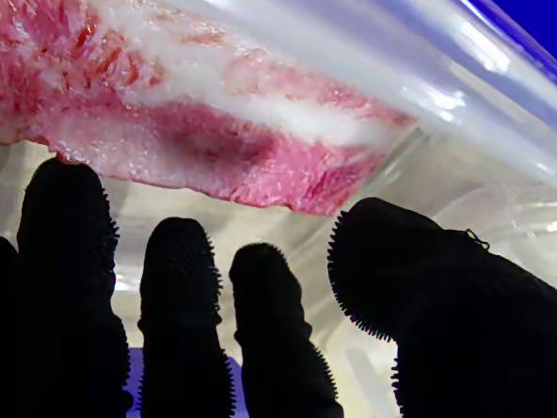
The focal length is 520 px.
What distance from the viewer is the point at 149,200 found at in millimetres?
136

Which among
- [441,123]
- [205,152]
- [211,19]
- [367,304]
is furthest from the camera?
[441,123]

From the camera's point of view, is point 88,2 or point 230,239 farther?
point 230,239

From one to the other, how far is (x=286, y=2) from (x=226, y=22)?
13mm

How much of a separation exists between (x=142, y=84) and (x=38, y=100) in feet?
0.08

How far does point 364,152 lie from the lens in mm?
154

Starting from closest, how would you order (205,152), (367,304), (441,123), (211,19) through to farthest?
(367,304)
(211,19)
(205,152)
(441,123)

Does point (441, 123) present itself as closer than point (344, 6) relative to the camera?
No

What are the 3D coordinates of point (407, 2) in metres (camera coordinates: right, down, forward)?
(0.029, -0.046, 0.121)

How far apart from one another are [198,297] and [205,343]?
0.01 metres

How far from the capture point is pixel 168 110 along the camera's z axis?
0.383 feet

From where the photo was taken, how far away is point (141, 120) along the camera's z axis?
11.6 centimetres

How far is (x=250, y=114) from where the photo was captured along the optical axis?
127 millimetres

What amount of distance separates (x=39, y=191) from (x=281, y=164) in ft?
0.23

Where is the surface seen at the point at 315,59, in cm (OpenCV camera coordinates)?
(0.8, -3.4, 12.2)

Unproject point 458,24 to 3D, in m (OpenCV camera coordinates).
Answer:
(0.044, -0.045, 0.133)

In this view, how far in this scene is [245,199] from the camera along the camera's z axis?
5.97 inches

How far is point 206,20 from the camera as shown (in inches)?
4.08

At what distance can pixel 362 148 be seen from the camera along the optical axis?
0.15 m

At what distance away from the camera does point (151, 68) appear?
10.9 cm

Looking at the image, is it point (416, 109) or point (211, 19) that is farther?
point (416, 109)

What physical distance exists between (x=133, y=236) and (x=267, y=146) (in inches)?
1.81

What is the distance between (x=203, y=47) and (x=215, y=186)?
0.04m
